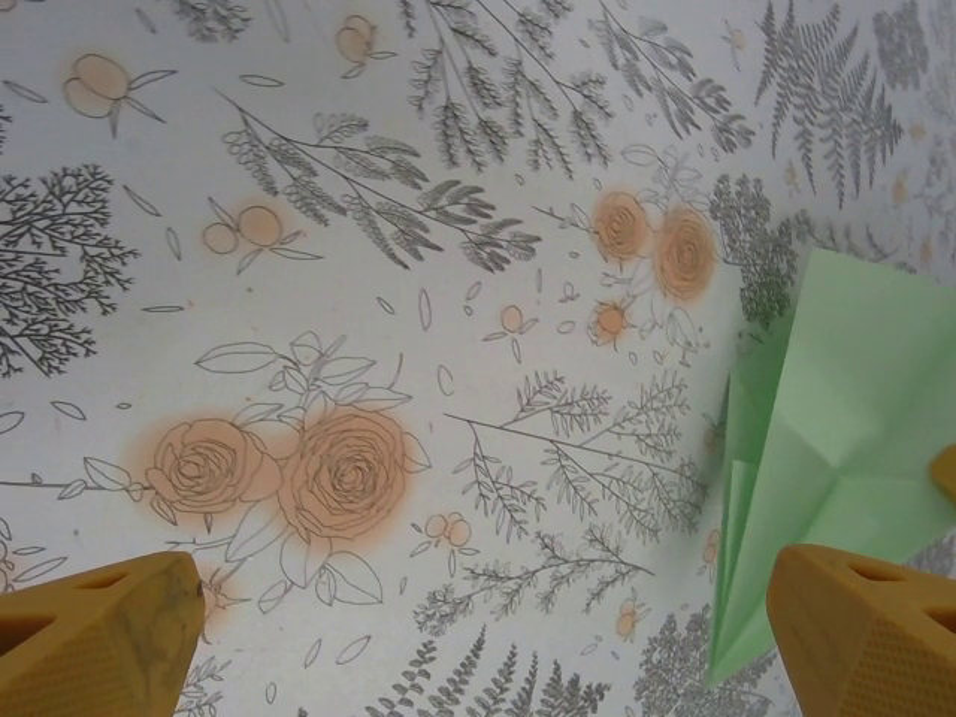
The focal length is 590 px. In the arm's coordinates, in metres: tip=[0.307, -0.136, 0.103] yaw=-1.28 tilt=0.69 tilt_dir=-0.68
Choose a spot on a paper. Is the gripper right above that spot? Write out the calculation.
Paper: at (861, 417)
Where the gripper would land: (301, 460)
Gap right in the image ≈ 0.225 m
Gap up in the image ≈ -0.006 m, ignoring height (the point only appears above the landing spot because of the viewpoint)
Image right, in the arm's axes = (cos(yaw), sin(yaw)) = (cos(-1.28), sin(-1.28)) = (0.287, -0.958)
Image up, in the arm's axes = (-sin(yaw), cos(yaw)) = (0.958, 0.287)
Move = gap right * image right + gap up * image up = 0.225 * (0.287, -0.958) + (-0.006) * (0.958, 0.287) = (0.059, -0.217) m
Goal = tip + move = (0.307, -0.136) + (0.059, -0.217) = (0.366, -0.353) m
Distance to move = sqrt(0.059^2 + (-0.217)^2) = 0.225 m
Lined up (within 0.02 m)? 0.225 >= 0.02, so no
